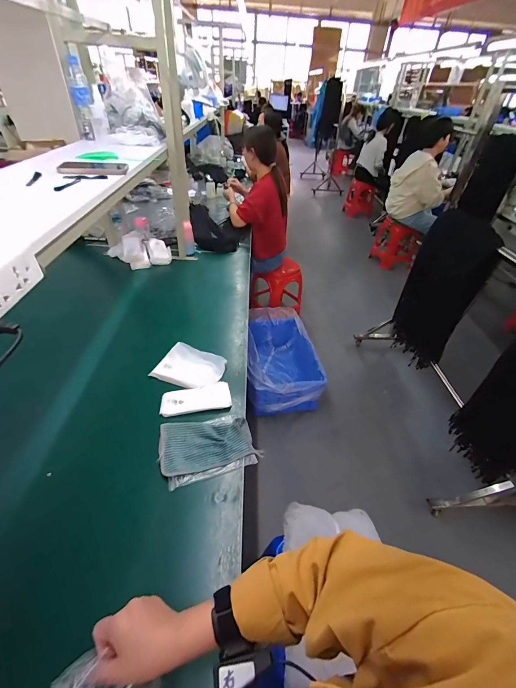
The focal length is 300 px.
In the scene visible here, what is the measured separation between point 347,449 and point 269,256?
50.58 inches

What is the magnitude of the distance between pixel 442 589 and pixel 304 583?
189mm

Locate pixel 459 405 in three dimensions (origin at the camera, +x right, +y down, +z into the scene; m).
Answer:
(1.003, 0.305, 1.481)

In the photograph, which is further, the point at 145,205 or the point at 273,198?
the point at 145,205

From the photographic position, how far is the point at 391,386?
1766 millimetres

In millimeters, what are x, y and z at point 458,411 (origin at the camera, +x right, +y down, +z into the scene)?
(991, 331, 1469)

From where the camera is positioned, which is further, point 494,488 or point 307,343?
point 307,343

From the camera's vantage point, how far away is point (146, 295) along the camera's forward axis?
1.321 m

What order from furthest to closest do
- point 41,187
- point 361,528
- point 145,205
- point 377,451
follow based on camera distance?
1. point 145,205
2. point 377,451
3. point 361,528
4. point 41,187

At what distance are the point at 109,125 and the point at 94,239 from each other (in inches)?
24.97

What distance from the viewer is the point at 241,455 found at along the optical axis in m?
0.719

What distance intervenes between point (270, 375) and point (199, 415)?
1149mm

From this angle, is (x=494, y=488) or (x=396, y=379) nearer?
(x=494, y=488)

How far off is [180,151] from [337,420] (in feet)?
5.026

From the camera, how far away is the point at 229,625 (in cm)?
36.2

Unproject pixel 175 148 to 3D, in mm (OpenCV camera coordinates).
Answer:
(-334, -790, 1200)

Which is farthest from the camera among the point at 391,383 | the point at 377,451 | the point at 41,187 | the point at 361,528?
the point at 391,383

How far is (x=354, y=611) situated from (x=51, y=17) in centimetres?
158.9

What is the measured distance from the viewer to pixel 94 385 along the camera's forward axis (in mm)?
914

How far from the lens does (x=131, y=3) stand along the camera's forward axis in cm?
170.7

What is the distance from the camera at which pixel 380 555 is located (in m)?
0.308

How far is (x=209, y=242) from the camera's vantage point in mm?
1624

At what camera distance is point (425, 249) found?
1.500m
